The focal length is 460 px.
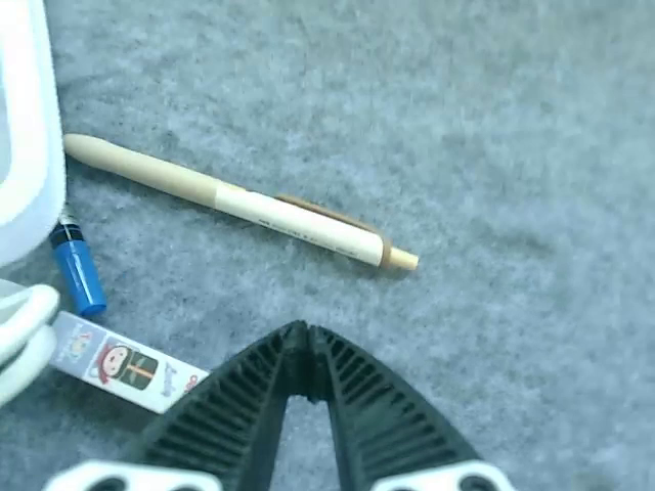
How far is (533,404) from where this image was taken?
165mm

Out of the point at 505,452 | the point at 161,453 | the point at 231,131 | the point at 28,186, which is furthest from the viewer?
the point at 231,131

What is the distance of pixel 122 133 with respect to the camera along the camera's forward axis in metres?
0.184

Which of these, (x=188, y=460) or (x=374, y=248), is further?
(x=374, y=248)

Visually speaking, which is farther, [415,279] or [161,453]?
[415,279]

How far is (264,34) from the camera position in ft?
0.677

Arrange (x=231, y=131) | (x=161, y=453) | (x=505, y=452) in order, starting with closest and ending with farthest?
(x=161, y=453) < (x=505, y=452) < (x=231, y=131)

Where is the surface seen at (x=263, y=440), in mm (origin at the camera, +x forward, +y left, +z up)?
(95, 16, -40)

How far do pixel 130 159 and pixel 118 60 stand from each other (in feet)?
0.175

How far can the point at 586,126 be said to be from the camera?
0.205m

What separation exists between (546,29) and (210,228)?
0.598 feet

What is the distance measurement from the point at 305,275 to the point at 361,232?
0.087 ft

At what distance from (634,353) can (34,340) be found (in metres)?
0.195

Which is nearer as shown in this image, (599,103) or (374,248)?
(374,248)

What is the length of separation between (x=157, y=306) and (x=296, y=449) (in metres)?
0.069

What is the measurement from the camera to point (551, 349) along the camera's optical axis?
172mm

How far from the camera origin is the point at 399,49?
21.0cm

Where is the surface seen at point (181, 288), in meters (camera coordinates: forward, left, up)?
(0.166, 0.057, -0.015)

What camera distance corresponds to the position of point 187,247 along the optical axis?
0.172 meters

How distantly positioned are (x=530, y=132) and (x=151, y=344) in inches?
6.88

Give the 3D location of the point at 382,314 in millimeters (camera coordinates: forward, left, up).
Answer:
(170, -16, -25)

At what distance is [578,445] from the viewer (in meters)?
0.162

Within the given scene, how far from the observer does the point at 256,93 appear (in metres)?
0.196
